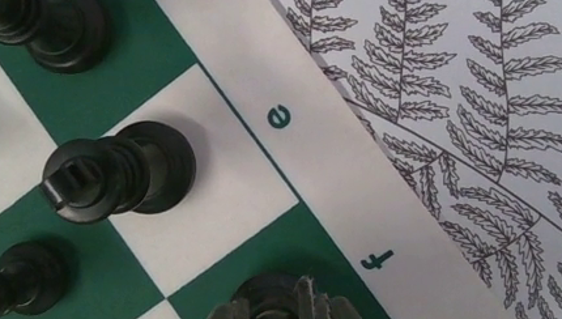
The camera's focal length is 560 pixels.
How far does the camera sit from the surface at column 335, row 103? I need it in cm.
Looking through the camera, the surface at column 335, row 103 is about 11.9cm away.
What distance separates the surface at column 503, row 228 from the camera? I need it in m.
The range from the camera to the surface at column 503, row 228 is 0.119m.
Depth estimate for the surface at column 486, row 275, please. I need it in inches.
In camera coordinates, the surface at column 486, row 275 has a depth of 4.7in.
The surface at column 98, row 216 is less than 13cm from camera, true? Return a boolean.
true
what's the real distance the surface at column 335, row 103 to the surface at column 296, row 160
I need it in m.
Between the surface at column 335, row 103 and the surface at column 296, row 160, the distance is 0.015m.
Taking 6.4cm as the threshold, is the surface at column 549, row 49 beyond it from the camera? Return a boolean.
true
